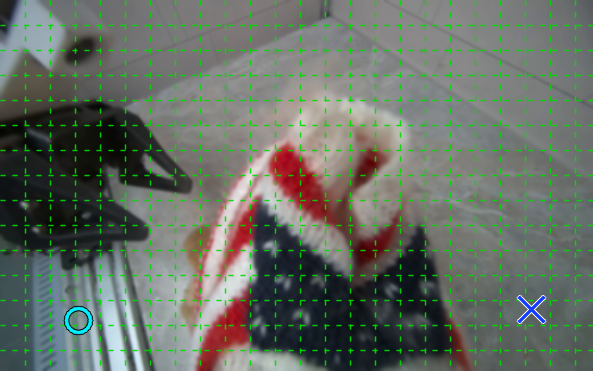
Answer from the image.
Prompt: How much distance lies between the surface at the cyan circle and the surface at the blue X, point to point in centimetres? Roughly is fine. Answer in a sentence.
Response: Going straight from the surface at the cyan circle to the surface at the blue X covers 63cm.

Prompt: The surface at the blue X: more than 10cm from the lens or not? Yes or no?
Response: yes

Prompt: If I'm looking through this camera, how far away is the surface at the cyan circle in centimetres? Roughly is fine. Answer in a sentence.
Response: The distance between the camera and the surface at the cyan circle comes out to 30cm.

